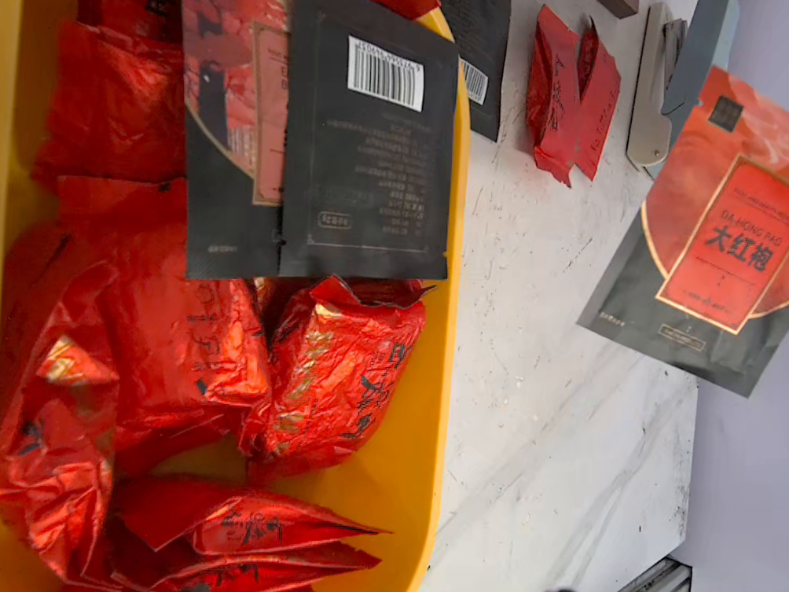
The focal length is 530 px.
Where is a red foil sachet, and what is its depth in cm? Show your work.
Position in the image: (345, 337)
Opposite edges: (284, 476), (371, 281)
Span in pixels = √((371 - 284)² + (476 - 281)²) = 214 px
True span ≈ 8.5 cm
Depth = focal length · true span / span in pixels = 530 · 8.5 / 214 = 21.1 cm
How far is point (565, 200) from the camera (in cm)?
41.4
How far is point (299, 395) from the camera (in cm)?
19.8
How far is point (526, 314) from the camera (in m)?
0.387
